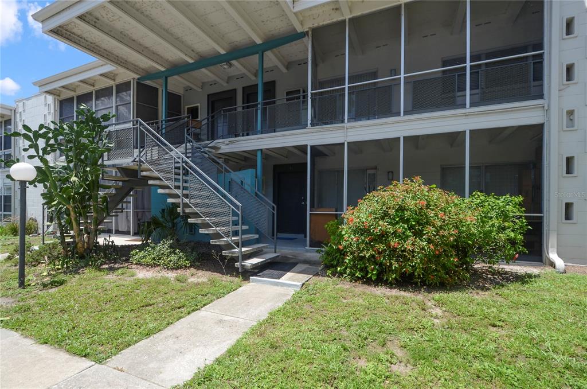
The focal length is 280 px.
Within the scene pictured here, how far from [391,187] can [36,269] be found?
25.3ft

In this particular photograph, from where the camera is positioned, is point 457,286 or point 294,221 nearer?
point 457,286

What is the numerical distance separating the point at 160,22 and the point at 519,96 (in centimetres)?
947

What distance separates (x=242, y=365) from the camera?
100 inches

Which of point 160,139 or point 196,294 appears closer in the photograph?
point 196,294

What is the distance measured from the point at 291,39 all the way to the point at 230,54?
2132 mm

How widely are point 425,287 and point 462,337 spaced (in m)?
1.63

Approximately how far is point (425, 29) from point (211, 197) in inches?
308

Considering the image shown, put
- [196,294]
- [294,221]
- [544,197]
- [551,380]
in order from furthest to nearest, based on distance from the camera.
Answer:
1. [294,221]
2. [544,197]
3. [196,294]
4. [551,380]

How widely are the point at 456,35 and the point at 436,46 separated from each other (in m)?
0.55

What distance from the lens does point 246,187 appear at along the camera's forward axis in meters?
8.00

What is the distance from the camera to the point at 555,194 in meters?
5.84

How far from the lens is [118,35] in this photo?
8383 mm

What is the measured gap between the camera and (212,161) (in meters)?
8.57

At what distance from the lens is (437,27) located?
8164 mm

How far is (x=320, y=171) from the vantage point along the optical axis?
10078 millimetres

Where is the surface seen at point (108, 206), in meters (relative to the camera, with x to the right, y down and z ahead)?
(-4.91, 0.33, 7.41)

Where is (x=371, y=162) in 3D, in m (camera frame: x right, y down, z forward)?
(2.67, -1.10, 9.51)

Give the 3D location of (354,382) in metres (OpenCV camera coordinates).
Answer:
(0.50, 1.54, 2.29)

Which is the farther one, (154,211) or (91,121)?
(154,211)

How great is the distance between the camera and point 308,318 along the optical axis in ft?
11.5

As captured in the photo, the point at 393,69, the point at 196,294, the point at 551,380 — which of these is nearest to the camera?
the point at 551,380

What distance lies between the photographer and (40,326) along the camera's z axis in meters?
3.39
